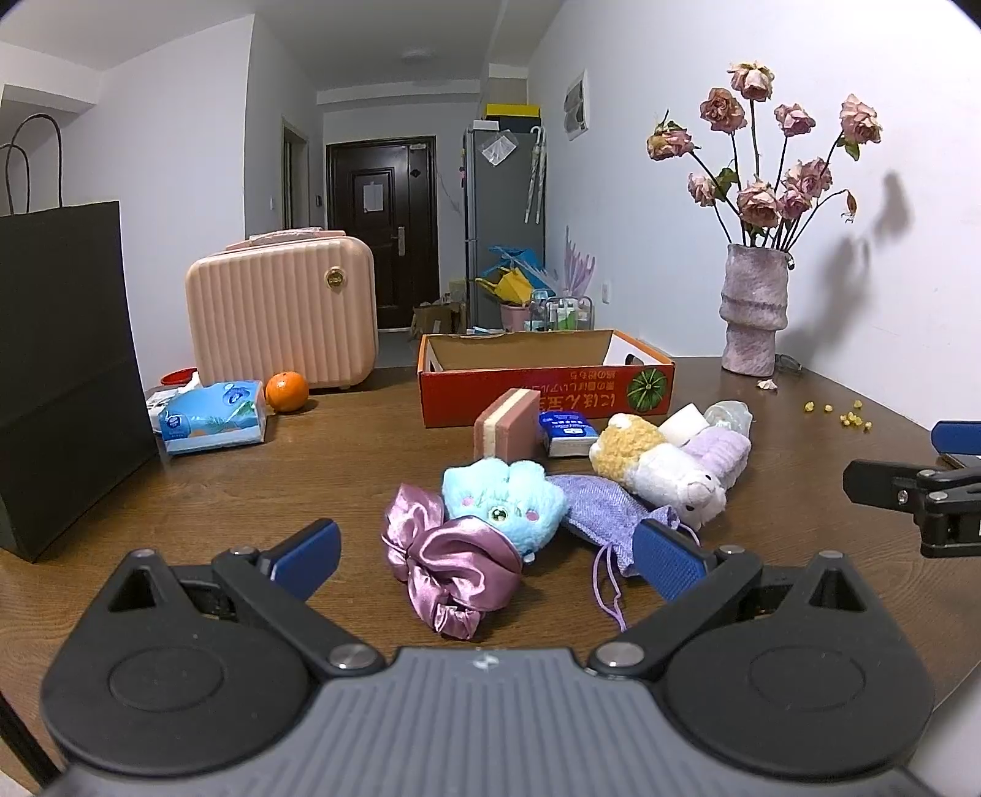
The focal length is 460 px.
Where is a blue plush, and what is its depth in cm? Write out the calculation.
Pixel: (504, 500)
Edge pixels: (451, 467), (558, 526)
Span in pixels = √((558 − 451)² + (526 − 467)²) = 122 px
Real span ≈ 8.9 cm
Distance = focal length × real span / span in pixels = 460 × 8.9 / 122 = 33.6 cm
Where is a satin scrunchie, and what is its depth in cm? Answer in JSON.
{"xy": [451, 564], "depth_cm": 26.0}
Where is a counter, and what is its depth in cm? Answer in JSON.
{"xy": [258, 485], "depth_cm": 42.5}
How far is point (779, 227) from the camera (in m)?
0.629
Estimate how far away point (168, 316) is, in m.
2.478
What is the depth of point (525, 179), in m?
2.944
